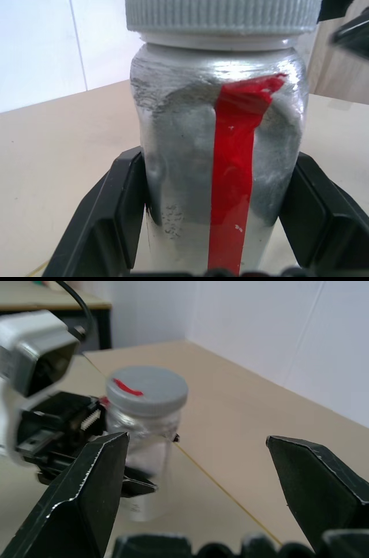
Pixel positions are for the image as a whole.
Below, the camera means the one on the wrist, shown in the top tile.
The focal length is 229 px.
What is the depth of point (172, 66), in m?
0.06
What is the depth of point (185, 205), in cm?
6.9
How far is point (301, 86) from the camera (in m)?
0.06
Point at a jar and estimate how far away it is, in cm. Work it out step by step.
Position in the image: (190, 173)
Edges: (140, 137), (301, 137)
Span in pixels = 301 - 140 = 161 px
Real span ≈ 4.6 cm
Depth = focal length × real span / span in pixels = 229 × 4.6 / 161 = 6.5 cm
